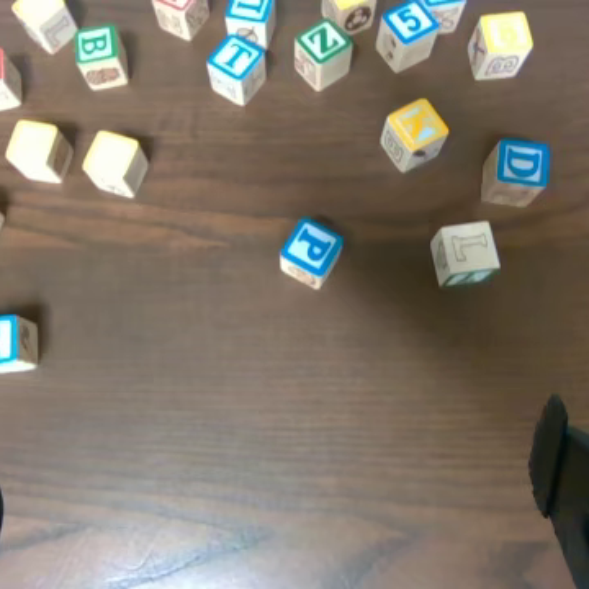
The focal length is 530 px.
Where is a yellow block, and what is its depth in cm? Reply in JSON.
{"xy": [416, 121], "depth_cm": 34.2}
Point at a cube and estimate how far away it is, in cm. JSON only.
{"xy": [463, 242], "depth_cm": 31.9}
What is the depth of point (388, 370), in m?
0.333
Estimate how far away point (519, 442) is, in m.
0.316
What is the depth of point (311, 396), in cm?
33.2
